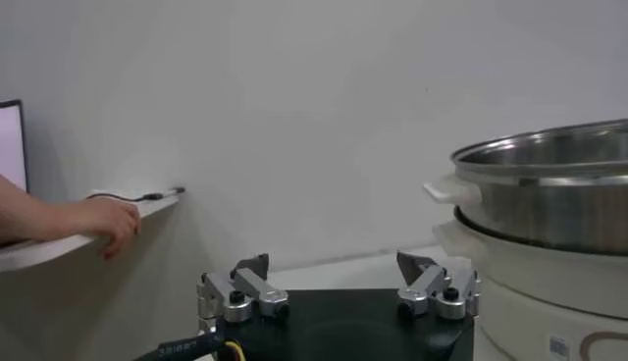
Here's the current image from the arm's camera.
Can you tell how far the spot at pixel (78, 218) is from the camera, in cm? Approximately 42.3 cm
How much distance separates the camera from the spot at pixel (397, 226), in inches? Approximately 27.0 in
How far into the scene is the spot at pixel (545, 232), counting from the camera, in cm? Approximately 27.7 cm
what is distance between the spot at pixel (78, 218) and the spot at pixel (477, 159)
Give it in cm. Approximately 54.7 cm
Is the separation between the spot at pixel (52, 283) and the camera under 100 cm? Yes
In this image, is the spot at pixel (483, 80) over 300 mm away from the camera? Yes
